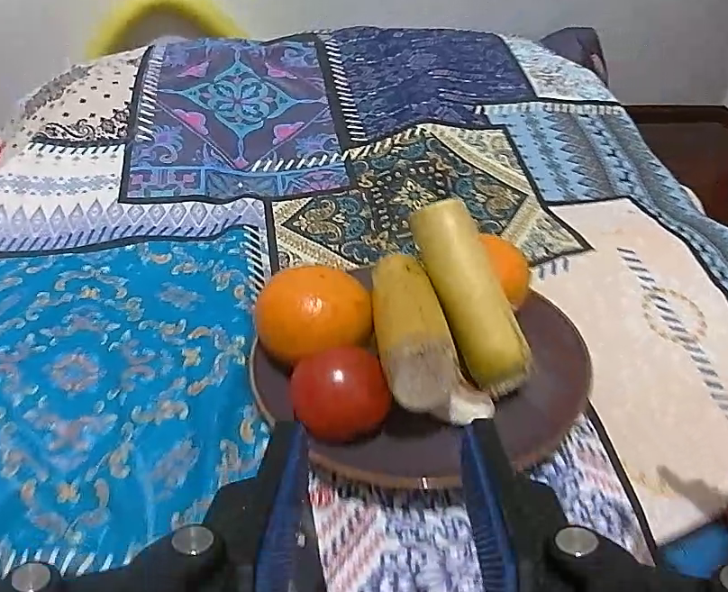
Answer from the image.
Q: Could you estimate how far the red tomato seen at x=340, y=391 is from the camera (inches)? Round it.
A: Its depth is about 10 inches.
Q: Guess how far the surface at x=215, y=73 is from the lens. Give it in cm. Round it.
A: The surface at x=215, y=73 sits about 53 centimetres away.
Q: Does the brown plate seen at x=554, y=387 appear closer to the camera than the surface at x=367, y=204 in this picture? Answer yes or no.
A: Yes.
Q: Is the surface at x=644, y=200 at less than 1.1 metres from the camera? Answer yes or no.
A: Yes.
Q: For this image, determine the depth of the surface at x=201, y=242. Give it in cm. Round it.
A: Its depth is about 40 centimetres.
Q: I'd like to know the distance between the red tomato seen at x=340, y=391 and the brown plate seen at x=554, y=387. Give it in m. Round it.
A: roughly 0.12 metres
